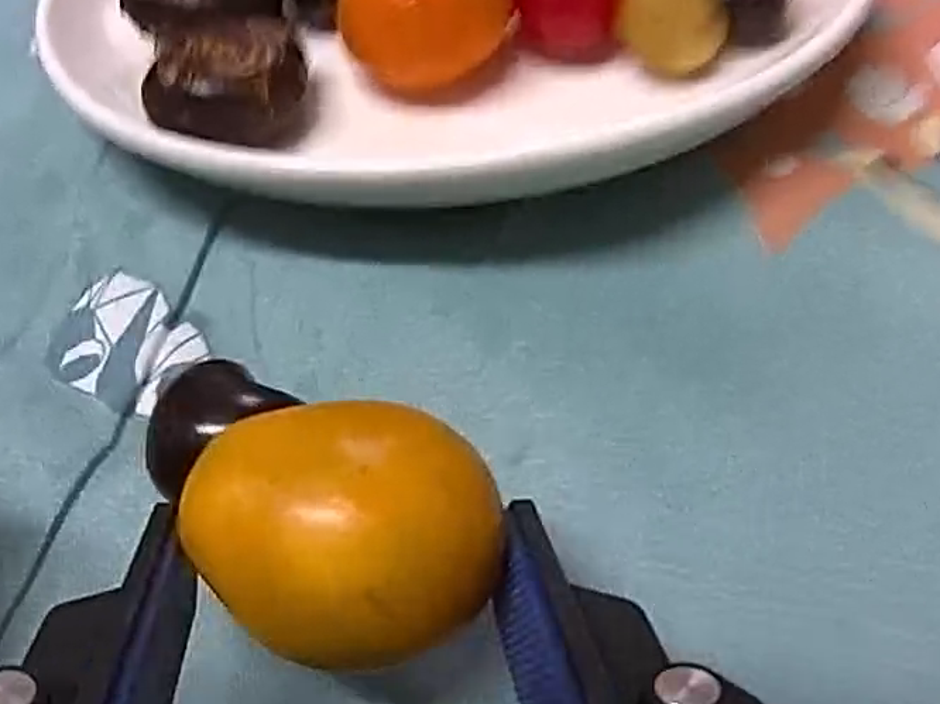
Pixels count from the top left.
the smooth yellow-orange rounded fruit grasp width: 0.041 meters
